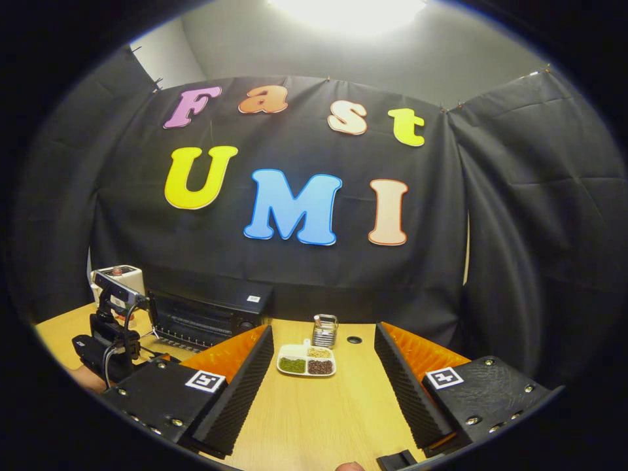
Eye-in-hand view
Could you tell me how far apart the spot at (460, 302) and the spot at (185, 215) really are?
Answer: 1.287 m
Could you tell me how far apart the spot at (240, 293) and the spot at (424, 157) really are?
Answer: 0.985 m
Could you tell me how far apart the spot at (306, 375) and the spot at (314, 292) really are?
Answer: 0.386 m
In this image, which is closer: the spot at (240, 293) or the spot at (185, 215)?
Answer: the spot at (240, 293)
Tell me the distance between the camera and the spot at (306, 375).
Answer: 0.410 m
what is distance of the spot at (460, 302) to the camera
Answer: 0.751 m
